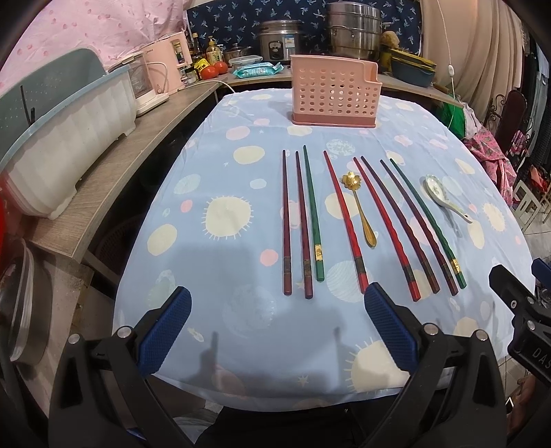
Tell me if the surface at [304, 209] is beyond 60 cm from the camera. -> no
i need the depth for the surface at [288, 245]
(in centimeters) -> Close to 23 cm.
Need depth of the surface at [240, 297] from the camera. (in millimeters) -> The depth is 197 mm.
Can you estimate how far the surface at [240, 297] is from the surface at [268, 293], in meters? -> It's about 0.03 m.
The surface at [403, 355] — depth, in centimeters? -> Approximately 6 cm.
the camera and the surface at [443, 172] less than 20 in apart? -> yes
